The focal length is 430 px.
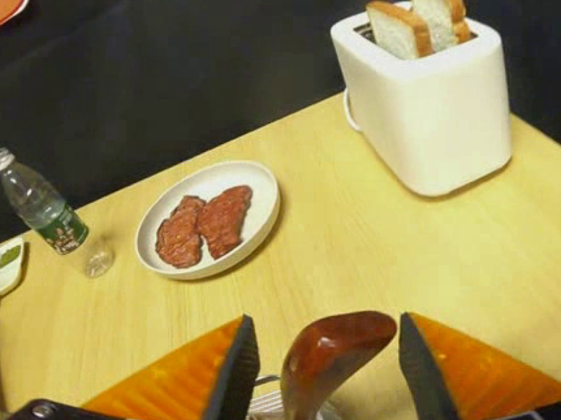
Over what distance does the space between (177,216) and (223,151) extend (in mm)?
175

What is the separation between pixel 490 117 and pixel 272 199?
267 millimetres

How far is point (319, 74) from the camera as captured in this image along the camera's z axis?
0.648 metres

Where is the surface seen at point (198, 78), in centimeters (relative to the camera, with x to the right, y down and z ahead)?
(-13.3, -23.0, 61.6)

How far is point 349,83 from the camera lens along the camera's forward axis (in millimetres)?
461

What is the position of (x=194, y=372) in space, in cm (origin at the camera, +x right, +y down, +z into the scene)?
(-2.6, 5.6, 11.5)

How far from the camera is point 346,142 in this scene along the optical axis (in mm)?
542

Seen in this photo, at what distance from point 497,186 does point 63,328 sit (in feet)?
1.810

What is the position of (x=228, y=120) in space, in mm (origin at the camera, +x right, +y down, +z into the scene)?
(-89, -168, 678)

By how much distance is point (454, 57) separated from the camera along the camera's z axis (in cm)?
28.5

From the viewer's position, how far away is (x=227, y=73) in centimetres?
61.9

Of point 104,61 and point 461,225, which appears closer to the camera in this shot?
point 461,225

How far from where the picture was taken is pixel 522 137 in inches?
15.92

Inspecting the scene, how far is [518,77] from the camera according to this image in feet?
2.204

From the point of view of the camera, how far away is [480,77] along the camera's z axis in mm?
294

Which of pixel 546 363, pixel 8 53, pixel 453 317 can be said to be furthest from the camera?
pixel 8 53

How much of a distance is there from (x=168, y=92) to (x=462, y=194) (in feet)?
1.553

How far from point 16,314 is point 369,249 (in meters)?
0.537

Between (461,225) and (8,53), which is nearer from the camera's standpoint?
(461,225)

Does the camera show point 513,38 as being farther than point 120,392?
Yes

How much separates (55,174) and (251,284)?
490 millimetres

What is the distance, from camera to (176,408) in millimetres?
96

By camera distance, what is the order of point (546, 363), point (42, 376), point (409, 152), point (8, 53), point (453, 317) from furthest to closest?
point (8, 53), point (42, 376), point (409, 152), point (453, 317), point (546, 363)
